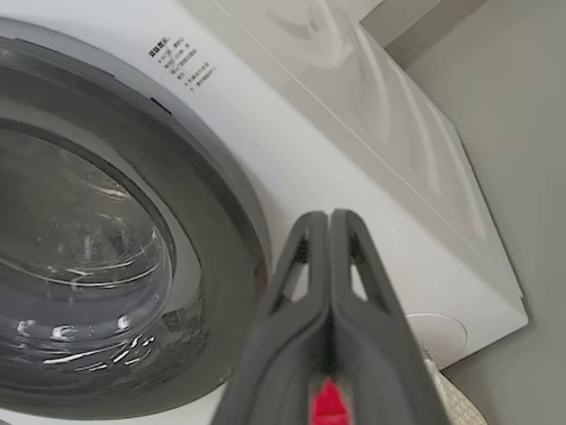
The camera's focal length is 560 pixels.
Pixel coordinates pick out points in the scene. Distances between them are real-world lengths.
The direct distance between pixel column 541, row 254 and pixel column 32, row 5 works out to 66 cm.
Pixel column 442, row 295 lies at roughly 64 cm from the camera.
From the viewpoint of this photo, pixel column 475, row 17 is 130 cm away.
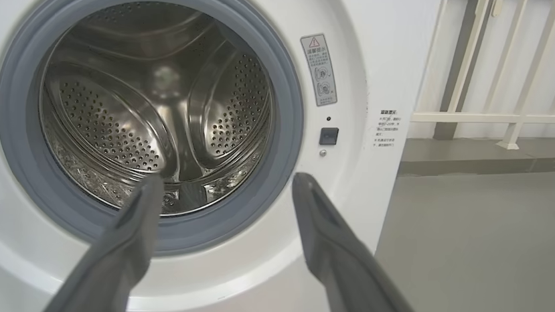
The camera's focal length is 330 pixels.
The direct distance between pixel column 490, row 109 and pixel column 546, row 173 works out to 47 cm.
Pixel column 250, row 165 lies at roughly 49 cm from the camera.
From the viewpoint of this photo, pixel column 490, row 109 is 173 cm away.
